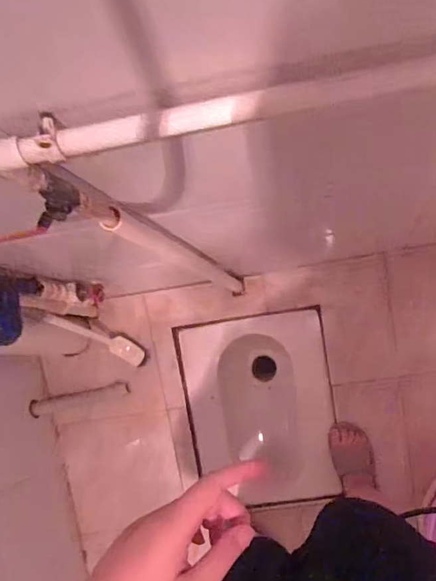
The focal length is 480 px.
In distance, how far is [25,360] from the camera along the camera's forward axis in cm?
136.2

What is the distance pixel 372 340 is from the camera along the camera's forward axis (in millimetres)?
1312

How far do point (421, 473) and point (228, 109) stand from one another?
3.740 ft

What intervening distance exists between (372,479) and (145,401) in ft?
2.320

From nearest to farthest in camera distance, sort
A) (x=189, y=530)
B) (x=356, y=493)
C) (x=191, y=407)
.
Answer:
(x=189, y=530)
(x=356, y=493)
(x=191, y=407)

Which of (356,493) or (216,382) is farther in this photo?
(216,382)

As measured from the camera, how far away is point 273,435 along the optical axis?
1.479 meters

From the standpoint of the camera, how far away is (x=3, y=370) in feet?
4.272

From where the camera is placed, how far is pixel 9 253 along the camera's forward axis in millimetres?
1001

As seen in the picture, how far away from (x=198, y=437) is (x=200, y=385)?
6.20 inches

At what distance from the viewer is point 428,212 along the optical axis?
1.232 metres

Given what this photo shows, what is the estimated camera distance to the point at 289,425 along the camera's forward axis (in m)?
1.480

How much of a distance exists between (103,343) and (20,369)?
20.9 cm

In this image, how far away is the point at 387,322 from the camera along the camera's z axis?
1.298 meters

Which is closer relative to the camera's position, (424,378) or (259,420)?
(424,378)

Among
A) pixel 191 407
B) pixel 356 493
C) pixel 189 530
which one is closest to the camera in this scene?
pixel 189 530

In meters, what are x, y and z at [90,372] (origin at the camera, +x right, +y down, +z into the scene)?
(-0.349, 0.239, 1.436)

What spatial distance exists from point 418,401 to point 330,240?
50.3cm

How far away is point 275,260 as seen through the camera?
4.427 ft

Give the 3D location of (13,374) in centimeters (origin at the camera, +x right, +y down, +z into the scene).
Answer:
(-50.3, 22.4, 133.1)

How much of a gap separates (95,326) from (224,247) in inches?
17.02

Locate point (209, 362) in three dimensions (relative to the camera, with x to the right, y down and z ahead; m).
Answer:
(-0.023, 0.212, 1.435)

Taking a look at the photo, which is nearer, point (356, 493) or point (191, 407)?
point (356, 493)
